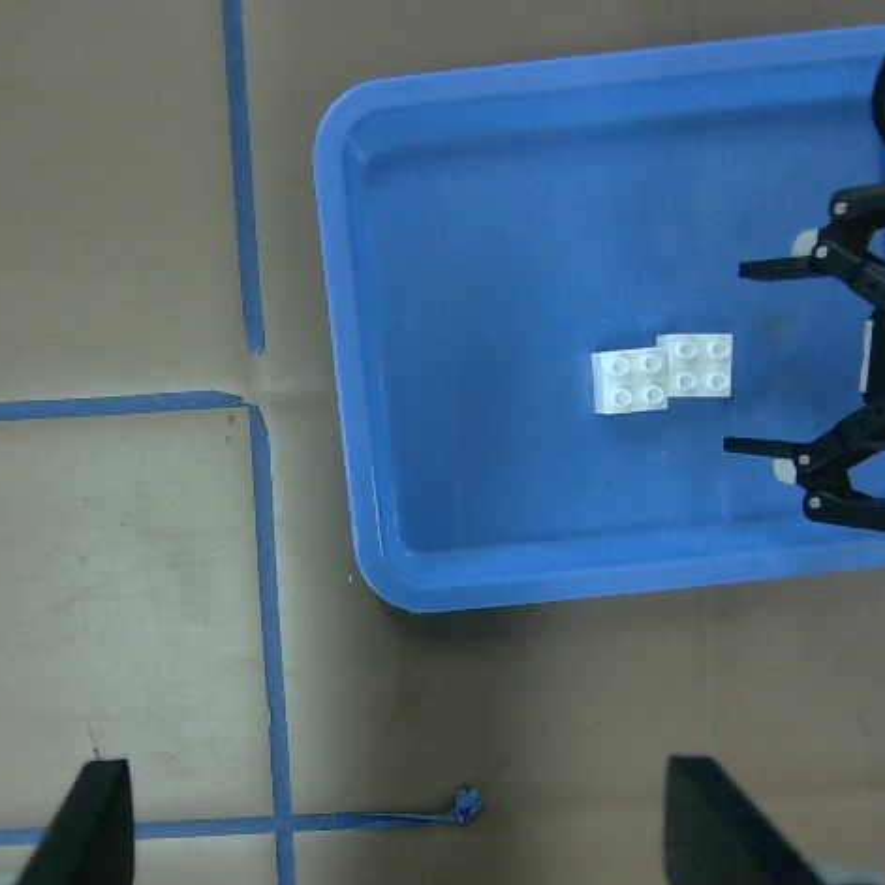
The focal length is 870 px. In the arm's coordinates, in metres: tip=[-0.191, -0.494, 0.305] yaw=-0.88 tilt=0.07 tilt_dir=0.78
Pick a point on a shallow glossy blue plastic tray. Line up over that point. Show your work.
Shallow glossy blue plastic tray: pixel (528, 217)
Spot straight below the gripper: (368, 541)
Error right in the image ≈ 0.089 m
Error up in the image ≈ 0.167 m
Image right, in the arm's axes = (cos(yaw), sin(yaw)) = (cos(-0.88), sin(-0.88)) = (0.637, -0.771)
Image up, in the arm's axes = (-sin(yaw), cos(yaw)) = (0.771, 0.637)
Move = error right * image right + error up * image up = 0.089 * (0.637, -0.771) + 0.167 * (0.771, 0.637) = (0.185, 0.038) m
Target = tip + move = (-0.191, -0.494) + (0.185, 0.038) = (-0.006, -0.456) m
Distance to move = sqrt(0.185^2 + 0.038^2) = 0.189 m
Already lined up (within 0.02 m)? 0.189 >= 0.02, so no
